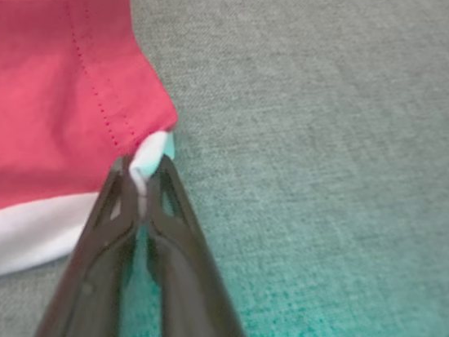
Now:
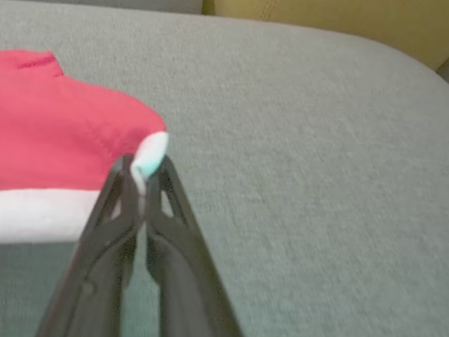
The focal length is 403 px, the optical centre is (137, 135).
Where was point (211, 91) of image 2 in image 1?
out of view
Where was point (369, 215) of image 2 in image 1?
out of view
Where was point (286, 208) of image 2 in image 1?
out of view
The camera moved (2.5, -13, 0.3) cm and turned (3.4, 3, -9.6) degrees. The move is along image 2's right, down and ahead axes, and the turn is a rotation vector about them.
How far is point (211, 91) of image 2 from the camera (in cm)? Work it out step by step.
Match in image 1: out of view, so can't triangulate
Depth by eye: about 24.8 cm
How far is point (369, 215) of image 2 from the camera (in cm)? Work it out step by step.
Match in image 1: out of view, so can't triangulate
Depth by eye: about 21.0 cm
